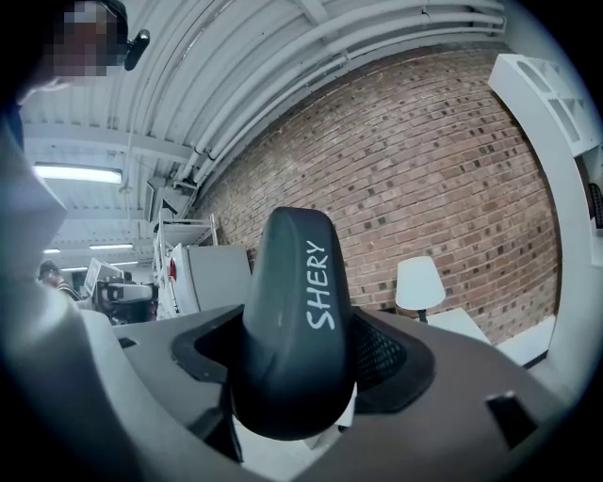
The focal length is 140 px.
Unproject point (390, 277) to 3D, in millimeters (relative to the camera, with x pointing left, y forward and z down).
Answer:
(-505, 699, 215)

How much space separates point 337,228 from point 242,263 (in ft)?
2.782

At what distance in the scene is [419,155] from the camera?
58.4 cm

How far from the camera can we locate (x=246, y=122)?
42.95 inches

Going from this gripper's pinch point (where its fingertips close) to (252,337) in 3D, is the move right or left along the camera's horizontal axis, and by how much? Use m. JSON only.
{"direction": "left", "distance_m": 0.018}

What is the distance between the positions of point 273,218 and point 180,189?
2.484m

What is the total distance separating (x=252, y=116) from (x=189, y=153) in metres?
1.070

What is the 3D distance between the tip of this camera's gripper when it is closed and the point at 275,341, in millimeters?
48

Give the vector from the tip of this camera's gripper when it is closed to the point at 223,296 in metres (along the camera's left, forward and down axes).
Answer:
(0.566, 0.845, 0.379)

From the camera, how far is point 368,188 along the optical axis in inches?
29.75

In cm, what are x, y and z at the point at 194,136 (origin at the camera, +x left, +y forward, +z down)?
(133.1, 131.4, -128.9)

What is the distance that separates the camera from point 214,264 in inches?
37.89

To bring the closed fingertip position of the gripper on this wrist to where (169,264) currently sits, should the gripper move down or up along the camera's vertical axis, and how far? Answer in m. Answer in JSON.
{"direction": "down", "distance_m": 0.170}

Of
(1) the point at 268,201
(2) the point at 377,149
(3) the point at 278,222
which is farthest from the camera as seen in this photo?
(1) the point at 268,201

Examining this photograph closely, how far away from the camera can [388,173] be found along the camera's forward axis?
0.689 m

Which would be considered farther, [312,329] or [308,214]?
[308,214]

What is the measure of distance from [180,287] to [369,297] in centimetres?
130.2

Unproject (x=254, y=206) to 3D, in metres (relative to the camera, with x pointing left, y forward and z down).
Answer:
(0.422, 1.277, -0.302)

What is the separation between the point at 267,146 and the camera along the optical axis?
120.4 cm

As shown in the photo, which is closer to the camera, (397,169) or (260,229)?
(397,169)

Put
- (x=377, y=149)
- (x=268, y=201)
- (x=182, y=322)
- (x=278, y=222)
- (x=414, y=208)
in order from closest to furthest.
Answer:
(x=182, y=322), (x=278, y=222), (x=414, y=208), (x=377, y=149), (x=268, y=201)

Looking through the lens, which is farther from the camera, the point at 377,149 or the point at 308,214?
the point at 377,149

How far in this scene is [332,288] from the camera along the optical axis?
7.3 centimetres

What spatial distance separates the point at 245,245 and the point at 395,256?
4.119ft

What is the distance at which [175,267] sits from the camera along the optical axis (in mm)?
864

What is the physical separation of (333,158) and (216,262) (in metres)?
1.122

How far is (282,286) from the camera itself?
0.070m
